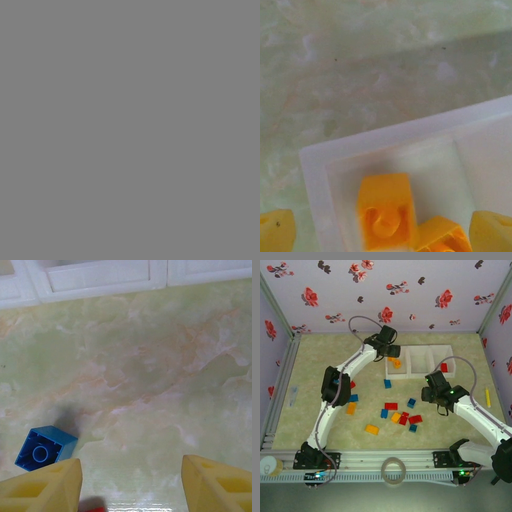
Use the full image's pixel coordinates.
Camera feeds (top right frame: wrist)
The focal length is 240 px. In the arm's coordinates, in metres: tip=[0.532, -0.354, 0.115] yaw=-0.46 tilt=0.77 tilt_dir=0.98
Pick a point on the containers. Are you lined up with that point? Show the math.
Containers: pixel (315, 170)
Where the gripper would land if lowered straight down: (371, 202)
Error right in the image ≈ -0.029 m
Error up in the image ≈ 0.016 m
Image right, in the arm's axes = (cos(yaw), sin(yaw)) = (cos(-0.46), sin(-0.46)) = (0.896, -0.444)
Image up, in the arm's axes = (-sin(yaw), cos(yaw)) = (0.444, 0.896)
Move = error right × image right + error up × image up = -0.029 × (0.896, -0.444) + 0.016 × (0.444, 0.896) = (-0.019, 0.027) m
Goal = tip + move = (0.532, -0.354) + (-0.019, 0.027) = (0.513, -0.327) m
Length of the move = √((-0.019)² + 0.027²) = 0.033 m
Lined up (within 0.02 m)? 0.033 ≥ 0.02, so no
